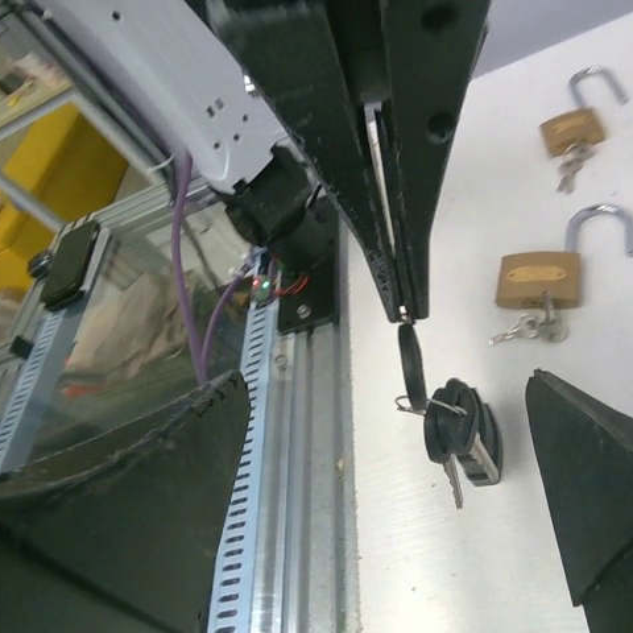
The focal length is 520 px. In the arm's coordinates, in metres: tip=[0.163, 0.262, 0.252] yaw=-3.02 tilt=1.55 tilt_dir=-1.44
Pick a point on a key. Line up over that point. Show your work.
Key: at (525, 329)
Spot straight below the gripper: (412, 409)
Offset right in the image ≈ 0.020 m
Offset up in the image ≈ 0.173 m
Image right, in the arm's axes = (cos(yaw), sin(yaw)) = (cos(-3.02), sin(-3.02)) = (-0.993, -0.121)
Image up, in the arm's axes = (-sin(yaw), cos(yaw)) = (0.121, -0.993)
Move = offset right * image right + offset up * image up = 0.020 * (-0.993, -0.121) + 0.173 * (0.121, -0.993) = (0.001, -0.174) m
Target = tip + move = (0.163, 0.262) + (0.001, -0.174) = (0.164, 0.088) m
Length of the move = sqrt(0.001^2 + (-0.174)^2) = 0.174 m
Lined up already (within 0.02 m)? 0.174 >= 0.02, so no
